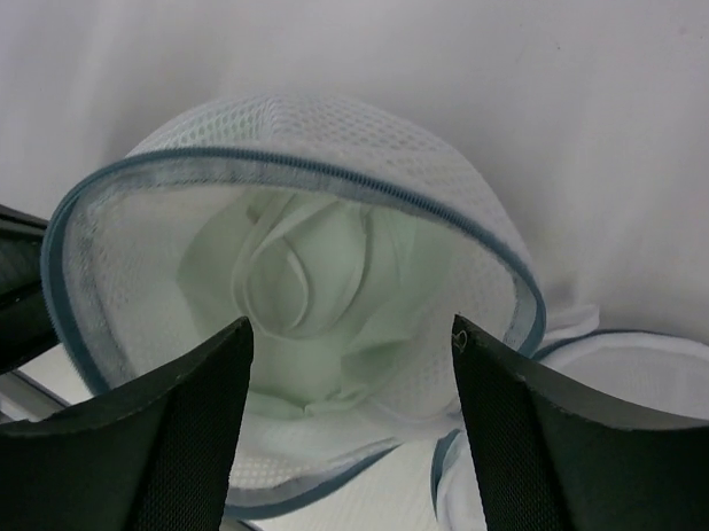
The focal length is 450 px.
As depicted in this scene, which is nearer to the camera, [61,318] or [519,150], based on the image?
[61,318]

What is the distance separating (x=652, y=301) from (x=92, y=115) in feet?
1.037

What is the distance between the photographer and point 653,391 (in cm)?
19.7

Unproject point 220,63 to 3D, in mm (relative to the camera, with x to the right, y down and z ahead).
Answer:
(-73, -111, 245)

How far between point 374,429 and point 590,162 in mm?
150

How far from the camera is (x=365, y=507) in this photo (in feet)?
0.764

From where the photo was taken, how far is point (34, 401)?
0.287 metres

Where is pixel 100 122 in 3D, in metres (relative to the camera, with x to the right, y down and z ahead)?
(-0.152, -0.086, 0.266)

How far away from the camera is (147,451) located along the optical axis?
0.076 m

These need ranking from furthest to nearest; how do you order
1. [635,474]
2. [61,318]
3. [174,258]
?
[174,258] → [61,318] → [635,474]

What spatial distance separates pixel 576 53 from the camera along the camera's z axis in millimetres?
201

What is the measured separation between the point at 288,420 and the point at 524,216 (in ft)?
0.455

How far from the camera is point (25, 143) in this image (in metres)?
0.281

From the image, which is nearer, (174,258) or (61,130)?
(174,258)

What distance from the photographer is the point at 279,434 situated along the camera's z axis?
176 mm

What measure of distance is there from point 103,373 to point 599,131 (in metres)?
0.218

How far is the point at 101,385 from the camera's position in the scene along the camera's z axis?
13.7 cm

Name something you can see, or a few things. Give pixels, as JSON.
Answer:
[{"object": "pale mint bra", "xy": [319, 299]}]
